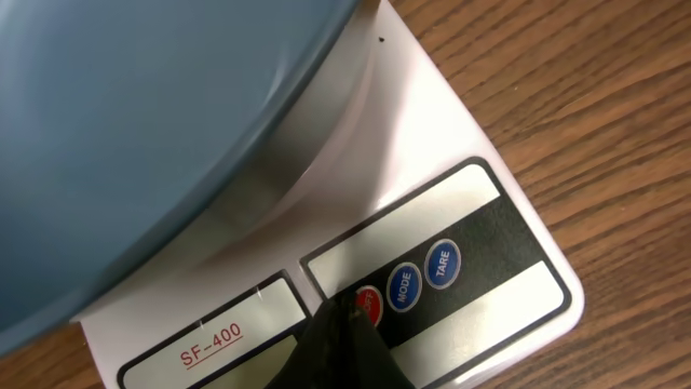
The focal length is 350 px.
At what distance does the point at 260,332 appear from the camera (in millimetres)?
113

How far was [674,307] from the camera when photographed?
116 mm

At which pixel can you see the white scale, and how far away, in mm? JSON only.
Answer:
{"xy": [474, 249], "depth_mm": 110}

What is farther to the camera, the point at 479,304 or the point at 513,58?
the point at 513,58

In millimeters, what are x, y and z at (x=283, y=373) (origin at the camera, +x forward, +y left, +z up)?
(59, 11, -30)

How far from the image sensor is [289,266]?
0.375 feet

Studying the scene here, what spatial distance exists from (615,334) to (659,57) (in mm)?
103

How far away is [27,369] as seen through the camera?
145mm

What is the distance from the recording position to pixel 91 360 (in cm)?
14.1

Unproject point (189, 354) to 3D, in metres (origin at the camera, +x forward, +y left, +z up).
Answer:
(0.115, 0.052, -0.053)

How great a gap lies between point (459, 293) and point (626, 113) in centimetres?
9.4

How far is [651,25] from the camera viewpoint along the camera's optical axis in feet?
0.44

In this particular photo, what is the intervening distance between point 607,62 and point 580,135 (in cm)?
3.2

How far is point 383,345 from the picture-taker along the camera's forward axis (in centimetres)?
6.9

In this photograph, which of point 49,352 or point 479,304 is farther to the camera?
point 49,352

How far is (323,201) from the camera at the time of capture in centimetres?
11.5
